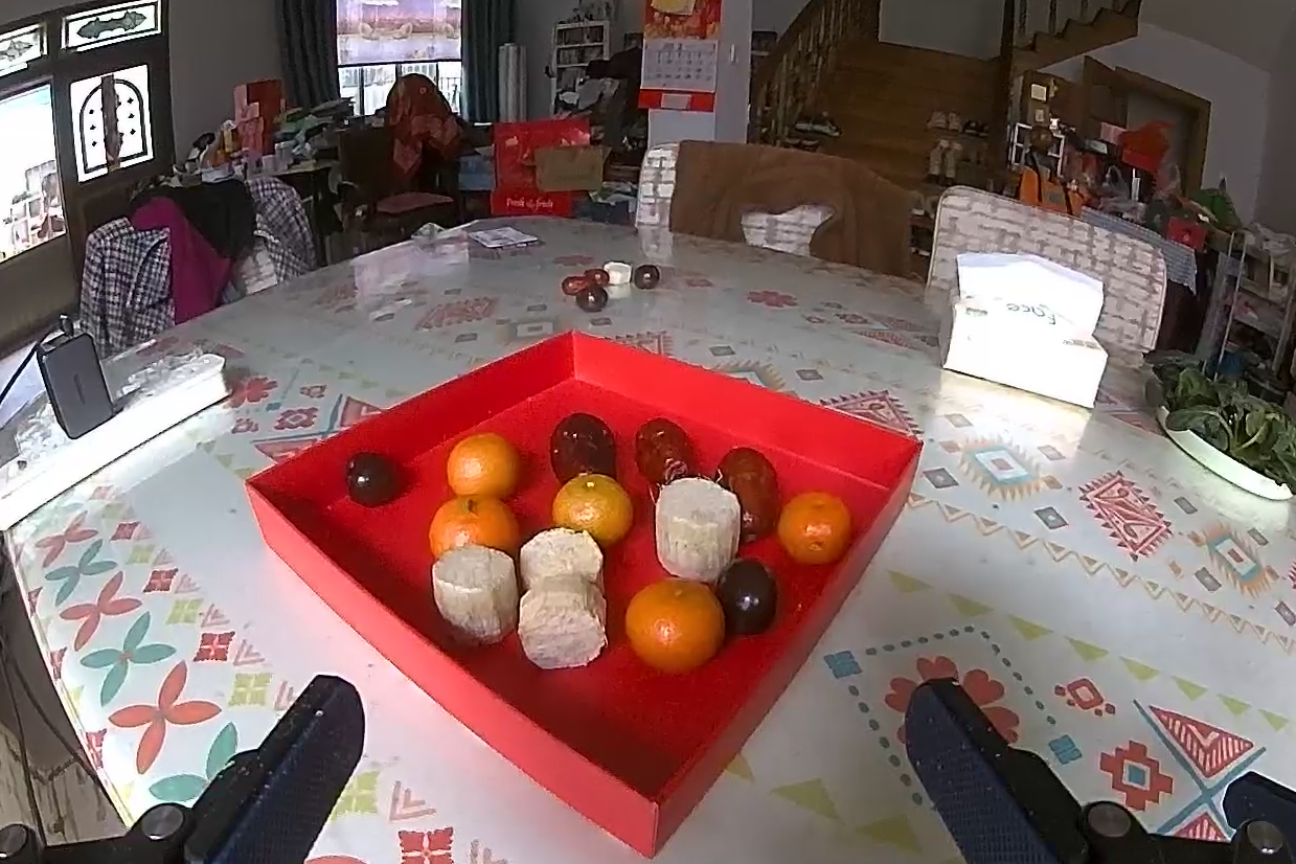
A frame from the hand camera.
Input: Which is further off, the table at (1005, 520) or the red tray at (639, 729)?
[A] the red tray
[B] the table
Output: [B] the table
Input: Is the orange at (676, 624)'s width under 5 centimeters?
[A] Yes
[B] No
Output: [A] Yes
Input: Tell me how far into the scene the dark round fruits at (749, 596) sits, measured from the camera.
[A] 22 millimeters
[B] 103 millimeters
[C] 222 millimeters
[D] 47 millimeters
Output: [C] 222 millimeters
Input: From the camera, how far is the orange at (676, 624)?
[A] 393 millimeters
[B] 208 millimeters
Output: [B] 208 millimeters
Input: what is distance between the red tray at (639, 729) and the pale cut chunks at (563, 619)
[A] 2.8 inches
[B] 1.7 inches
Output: [B] 1.7 inches
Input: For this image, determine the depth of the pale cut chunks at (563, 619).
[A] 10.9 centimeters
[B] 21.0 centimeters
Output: [B] 21.0 centimeters
